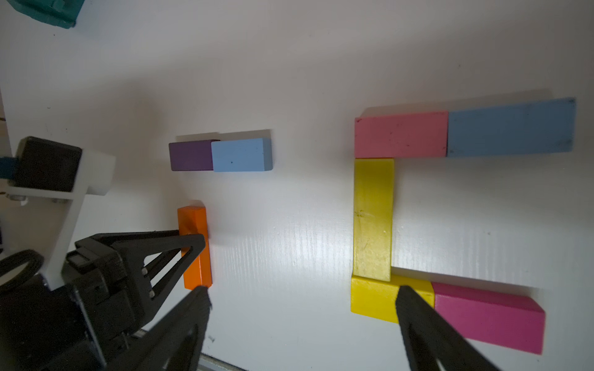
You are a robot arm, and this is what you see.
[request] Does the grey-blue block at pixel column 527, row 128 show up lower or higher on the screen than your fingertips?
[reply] higher
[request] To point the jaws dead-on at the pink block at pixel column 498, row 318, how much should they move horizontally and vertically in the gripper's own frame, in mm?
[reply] 135 mm to the right, then 52 mm down
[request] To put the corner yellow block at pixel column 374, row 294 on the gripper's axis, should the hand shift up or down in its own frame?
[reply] down
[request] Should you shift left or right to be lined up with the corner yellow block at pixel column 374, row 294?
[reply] right
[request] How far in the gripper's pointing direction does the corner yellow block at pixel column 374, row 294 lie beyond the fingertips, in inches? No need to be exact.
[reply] 2 in
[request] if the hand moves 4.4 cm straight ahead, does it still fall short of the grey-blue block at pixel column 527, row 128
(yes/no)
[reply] yes
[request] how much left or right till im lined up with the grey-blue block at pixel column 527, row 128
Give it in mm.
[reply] 135 mm to the right
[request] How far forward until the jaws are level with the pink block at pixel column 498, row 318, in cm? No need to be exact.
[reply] 3 cm
